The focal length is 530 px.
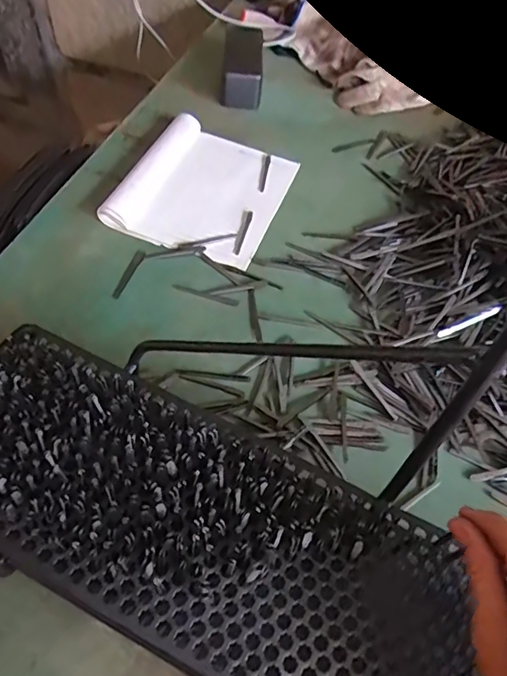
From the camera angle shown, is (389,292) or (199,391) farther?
(389,292)

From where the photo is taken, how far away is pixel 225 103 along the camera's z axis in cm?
71.4

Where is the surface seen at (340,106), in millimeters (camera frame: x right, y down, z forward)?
(122, -327, 744)

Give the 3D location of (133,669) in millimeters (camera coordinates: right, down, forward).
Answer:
(-77, 214, 339)

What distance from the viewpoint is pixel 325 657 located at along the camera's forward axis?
296 millimetres

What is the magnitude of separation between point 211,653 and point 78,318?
32.0 cm

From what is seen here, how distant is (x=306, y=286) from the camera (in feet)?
1.80

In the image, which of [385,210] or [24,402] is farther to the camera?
[385,210]

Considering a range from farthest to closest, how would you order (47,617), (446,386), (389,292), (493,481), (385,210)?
(385,210) > (389,292) > (446,386) > (493,481) > (47,617)

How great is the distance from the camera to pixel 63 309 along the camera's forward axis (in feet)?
1.66

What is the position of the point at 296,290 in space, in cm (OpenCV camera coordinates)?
(4.5, -4.9, 54.5)

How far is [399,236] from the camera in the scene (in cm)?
58.9

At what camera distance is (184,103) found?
2.318 ft

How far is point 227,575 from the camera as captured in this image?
31.4 centimetres

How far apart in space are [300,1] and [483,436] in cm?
72.6

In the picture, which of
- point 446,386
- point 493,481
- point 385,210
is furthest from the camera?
point 385,210

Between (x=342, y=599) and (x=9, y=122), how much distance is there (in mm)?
1473

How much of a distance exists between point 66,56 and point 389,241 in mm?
1062

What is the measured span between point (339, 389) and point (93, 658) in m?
0.28

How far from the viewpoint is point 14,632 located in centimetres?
34.6

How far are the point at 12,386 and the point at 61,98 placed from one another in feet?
4.03

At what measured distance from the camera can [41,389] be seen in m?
0.36

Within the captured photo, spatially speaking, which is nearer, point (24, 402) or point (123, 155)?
point (24, 402)
